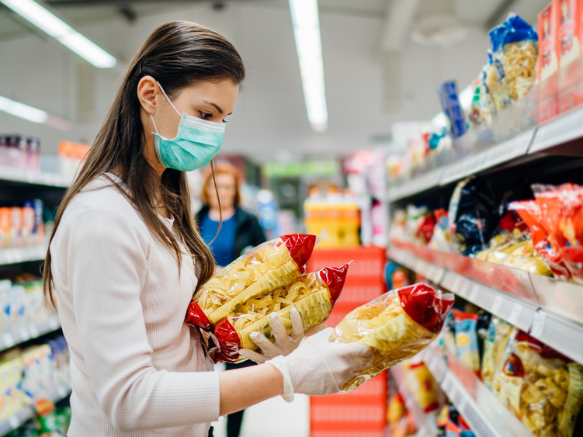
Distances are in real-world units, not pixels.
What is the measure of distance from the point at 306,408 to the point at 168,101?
4072 mm

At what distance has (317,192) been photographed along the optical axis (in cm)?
620

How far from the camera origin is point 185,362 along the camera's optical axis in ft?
3.87

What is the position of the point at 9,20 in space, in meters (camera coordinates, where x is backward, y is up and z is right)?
(-9.54, 3.86, -5.49)

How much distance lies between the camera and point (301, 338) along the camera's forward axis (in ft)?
3.96

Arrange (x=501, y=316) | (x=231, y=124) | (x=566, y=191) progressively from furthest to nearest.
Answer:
(x=231, y=124)
(x=501, y=316)
(x=566, y=191)

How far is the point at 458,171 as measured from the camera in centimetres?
179

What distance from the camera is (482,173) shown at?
2146 mm

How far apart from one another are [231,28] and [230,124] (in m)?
2.42

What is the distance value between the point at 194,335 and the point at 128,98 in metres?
0.61

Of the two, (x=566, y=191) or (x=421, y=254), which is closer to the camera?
(x=566, y=191)

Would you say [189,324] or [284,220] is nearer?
[189,324]

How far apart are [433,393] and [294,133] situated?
1206 cm

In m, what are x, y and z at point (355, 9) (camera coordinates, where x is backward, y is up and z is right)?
(-10.35, 4.37, 1.35)

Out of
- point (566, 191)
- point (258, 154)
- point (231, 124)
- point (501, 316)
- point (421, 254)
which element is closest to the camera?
point (566, 191)

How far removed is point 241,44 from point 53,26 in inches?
232

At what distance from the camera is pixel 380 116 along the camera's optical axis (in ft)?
42.5

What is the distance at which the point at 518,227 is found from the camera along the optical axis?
1.61 metres

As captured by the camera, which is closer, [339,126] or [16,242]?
[16,242]

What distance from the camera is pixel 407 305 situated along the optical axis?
1.04 metres

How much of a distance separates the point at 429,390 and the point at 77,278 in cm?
204

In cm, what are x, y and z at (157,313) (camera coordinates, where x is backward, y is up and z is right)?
(-108, -21, -29)

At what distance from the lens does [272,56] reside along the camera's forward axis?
1171cm
